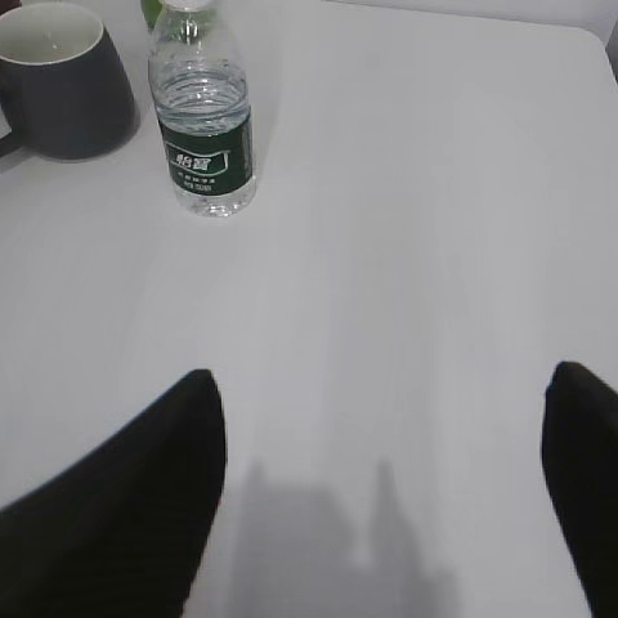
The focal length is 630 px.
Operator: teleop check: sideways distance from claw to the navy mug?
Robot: 0.216 meters to the left
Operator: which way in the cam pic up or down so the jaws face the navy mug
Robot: up
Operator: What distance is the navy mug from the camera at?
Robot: 0.422 meters
